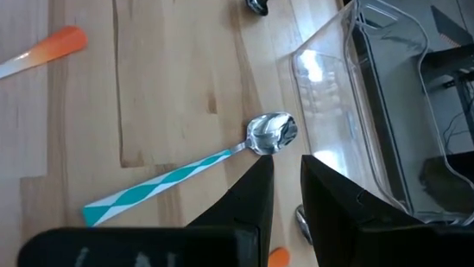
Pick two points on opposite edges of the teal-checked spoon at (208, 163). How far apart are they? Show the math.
Actual size ≈ 19.4 cm
Edges: (86, 224), (295, 120)
Size in pixels = sqrt((295 - 86)^2 + (224 - 120)^2) = 233 px
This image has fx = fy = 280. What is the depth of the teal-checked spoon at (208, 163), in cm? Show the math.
Depth = focal length * actual size / size in pixels = 280 * 19.4 / 233 = 23.3 cm
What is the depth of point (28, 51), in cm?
19.2
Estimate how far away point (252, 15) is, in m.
0.339
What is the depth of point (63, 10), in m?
0.214
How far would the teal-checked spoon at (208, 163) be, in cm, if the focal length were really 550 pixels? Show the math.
Depth = focal length * actual size / size in pixels = 550 * 19.4 / 233 = 45.8 cm
